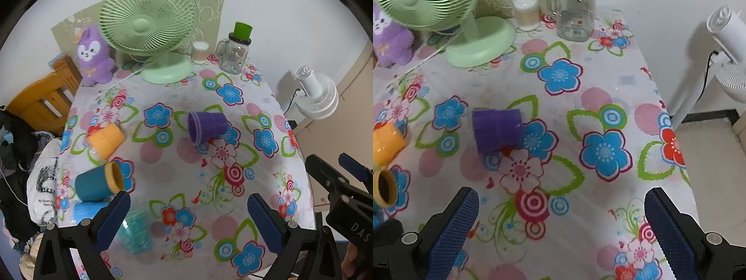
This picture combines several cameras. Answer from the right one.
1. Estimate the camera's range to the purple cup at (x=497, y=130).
315mm
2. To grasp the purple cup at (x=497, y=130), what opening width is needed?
70mm
